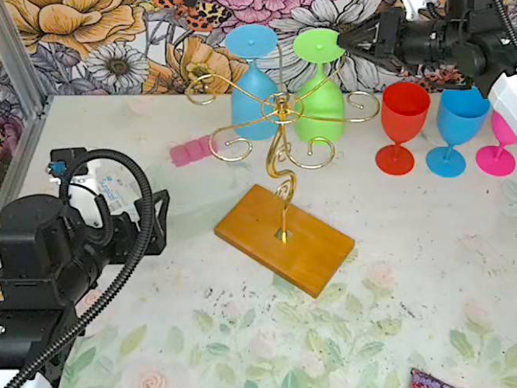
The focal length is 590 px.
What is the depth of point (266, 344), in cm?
90.7
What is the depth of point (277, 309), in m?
0.944
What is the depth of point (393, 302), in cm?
95.4
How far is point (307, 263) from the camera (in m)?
0.980
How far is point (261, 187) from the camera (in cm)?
107.1
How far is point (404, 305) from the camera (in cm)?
95.2
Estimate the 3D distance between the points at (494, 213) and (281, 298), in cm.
41.5
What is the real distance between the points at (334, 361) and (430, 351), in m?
0.150
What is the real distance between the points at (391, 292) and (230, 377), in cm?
28.7
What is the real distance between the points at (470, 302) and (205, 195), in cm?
49.5
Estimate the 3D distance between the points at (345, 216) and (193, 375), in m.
0.377
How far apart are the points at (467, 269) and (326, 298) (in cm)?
24.8
